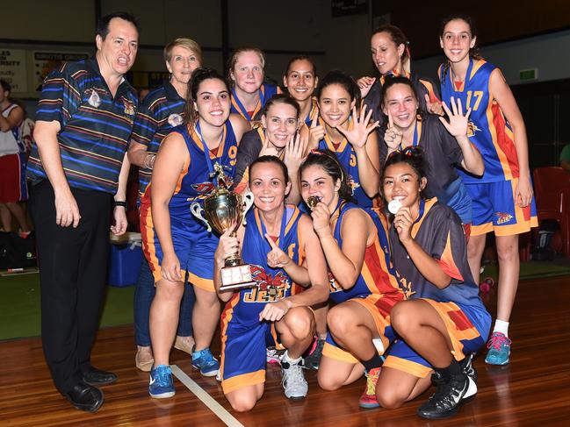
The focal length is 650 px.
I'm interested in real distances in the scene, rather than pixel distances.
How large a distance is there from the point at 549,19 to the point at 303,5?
675 cm

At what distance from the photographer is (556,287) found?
5.41 m

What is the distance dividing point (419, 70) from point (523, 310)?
25.6 ft

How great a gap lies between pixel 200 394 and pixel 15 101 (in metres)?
5.68

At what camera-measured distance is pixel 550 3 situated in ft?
28.8

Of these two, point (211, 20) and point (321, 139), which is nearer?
point (321, 139)

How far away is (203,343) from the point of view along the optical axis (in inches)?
137

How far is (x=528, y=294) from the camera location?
5.18 m

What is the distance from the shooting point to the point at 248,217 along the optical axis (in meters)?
3.13

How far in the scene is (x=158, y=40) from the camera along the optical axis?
1310cm

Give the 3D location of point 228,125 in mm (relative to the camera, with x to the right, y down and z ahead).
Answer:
(-281, -438, 3264)

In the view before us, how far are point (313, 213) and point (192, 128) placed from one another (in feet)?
2.50

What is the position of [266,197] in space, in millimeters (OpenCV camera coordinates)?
(-84, -72, 2969)

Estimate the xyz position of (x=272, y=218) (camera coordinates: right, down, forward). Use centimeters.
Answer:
(-6, 2, 307)

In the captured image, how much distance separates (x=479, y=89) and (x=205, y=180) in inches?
60.2

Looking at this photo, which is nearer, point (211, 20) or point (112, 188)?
point (112, 188)

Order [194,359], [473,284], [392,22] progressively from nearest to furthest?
[473,284] < [194,359] < [392,22]

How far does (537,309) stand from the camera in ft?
15.2

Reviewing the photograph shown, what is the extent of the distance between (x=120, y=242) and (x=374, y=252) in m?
3.19

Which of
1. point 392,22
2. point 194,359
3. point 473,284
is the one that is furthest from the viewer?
point 392,22

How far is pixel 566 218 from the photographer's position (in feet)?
22.5

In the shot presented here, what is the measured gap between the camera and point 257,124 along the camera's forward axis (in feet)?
11.3
